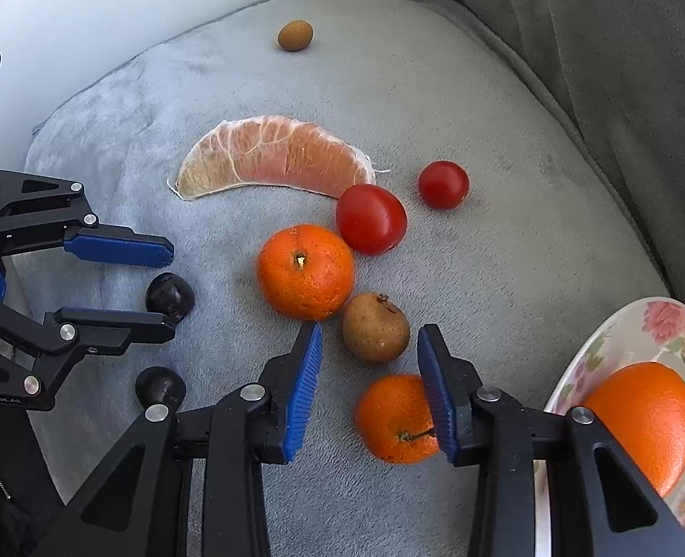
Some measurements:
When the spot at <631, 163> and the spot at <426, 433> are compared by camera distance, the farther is the spot at <631, 163>.
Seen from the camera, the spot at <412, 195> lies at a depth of 16.0 cm.
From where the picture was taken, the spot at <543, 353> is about 13.3 cm away.
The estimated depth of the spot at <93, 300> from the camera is 14.4 cm.
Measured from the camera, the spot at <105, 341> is 10.3 cm away.
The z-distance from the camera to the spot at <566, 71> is 14.7 cm.
